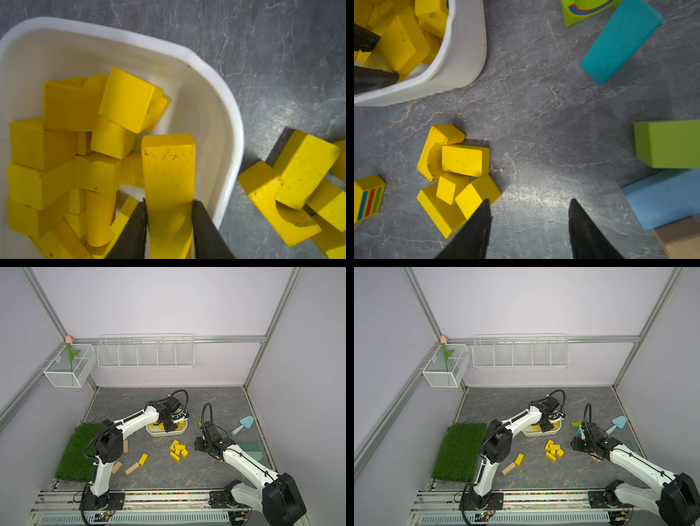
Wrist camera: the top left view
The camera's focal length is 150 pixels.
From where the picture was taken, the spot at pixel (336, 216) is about 12.0 centimeters away.
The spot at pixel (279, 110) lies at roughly 13.5 centimeters from the camera.
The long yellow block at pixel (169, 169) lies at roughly 7.6 centimeters from the camera.
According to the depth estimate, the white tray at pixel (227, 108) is 7.5 centimeters from the camera.
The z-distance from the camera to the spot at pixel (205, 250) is 6.2 centimeters.
